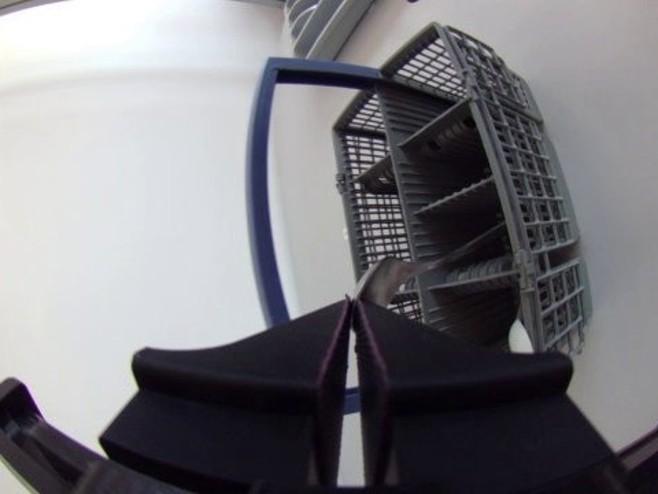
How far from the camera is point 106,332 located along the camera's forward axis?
0.521 m

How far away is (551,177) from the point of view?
0.158m

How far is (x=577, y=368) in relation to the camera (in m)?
0.180

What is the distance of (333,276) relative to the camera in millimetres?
548

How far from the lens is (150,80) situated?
716 mm

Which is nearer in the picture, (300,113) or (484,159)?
(484,159)

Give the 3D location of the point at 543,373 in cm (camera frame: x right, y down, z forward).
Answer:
(3.1, 2.0, 3.6)

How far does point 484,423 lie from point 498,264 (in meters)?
0.146

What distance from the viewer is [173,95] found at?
73.9 centimetres

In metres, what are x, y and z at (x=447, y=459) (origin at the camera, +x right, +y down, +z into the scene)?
(0.014, 0.028, 0.031)

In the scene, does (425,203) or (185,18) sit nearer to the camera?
(425,203)

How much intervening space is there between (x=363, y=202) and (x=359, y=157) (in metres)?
0.045

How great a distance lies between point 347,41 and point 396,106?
0.345 meters

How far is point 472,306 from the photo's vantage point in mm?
198

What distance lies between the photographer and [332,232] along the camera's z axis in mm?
542

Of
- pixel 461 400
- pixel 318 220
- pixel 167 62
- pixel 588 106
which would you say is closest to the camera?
pixel 461 400

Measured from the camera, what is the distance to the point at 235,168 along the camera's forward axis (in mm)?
766

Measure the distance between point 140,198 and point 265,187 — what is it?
0.646 meters

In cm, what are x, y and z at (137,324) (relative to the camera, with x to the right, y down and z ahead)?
(-40.9, 17.1, 56.1)

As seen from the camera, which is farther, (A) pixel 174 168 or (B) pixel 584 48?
(A) pixel 174 168

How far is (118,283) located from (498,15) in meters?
0.783

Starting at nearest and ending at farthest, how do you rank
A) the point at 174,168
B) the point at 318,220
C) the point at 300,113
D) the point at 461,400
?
the point at 461,400 → the point at 318,220 → the point at 300,113 → the point at 174,168

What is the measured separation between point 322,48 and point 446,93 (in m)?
0.323
